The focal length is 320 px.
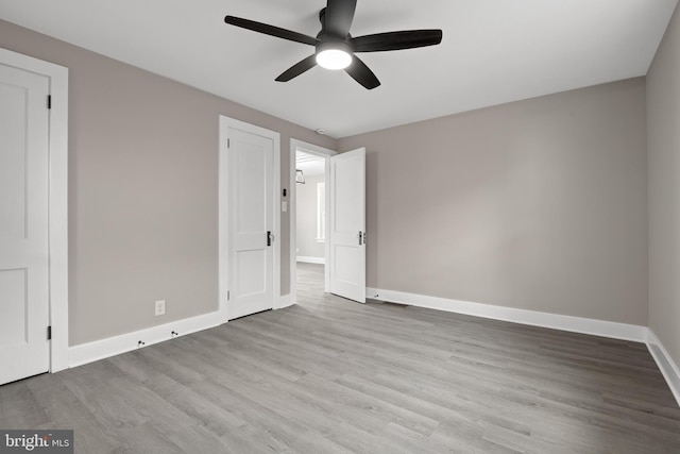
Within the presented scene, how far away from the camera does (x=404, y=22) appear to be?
2.25 meters

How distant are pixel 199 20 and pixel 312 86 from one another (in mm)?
1251

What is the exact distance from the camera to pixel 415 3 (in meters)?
2.05

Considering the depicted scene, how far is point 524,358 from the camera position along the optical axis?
2.68 meters

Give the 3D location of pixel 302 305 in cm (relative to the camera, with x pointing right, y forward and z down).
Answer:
(-53, 440, 110)

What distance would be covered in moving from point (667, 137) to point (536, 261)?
63.4 inches

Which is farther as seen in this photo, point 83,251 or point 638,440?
point 83,251

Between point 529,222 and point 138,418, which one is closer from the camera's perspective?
point 138,418

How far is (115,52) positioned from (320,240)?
677 cm

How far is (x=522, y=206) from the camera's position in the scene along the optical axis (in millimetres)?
3639

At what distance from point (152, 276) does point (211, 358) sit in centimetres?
100

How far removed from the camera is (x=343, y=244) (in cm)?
489

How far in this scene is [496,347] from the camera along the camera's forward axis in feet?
9.66

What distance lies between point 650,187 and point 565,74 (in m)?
1.30

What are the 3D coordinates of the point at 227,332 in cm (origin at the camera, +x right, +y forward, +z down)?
(-118, 332, 111)

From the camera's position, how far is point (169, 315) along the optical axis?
3.13 meters

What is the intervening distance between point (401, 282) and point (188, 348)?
286 cm

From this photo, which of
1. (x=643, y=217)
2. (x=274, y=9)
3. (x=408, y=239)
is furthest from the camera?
(x=408, y=239)

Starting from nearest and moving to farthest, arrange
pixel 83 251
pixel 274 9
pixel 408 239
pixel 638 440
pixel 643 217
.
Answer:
pixel 638 440 < pixel 274 9 < pixel 83 251 < pixel 643 217 < pixel 408 239

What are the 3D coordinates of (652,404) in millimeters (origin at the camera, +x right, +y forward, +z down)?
(1977, 1996, 1121)

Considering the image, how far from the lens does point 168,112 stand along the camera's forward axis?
10.2 ft

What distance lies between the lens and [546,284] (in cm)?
350

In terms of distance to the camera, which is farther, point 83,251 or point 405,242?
point 405,242
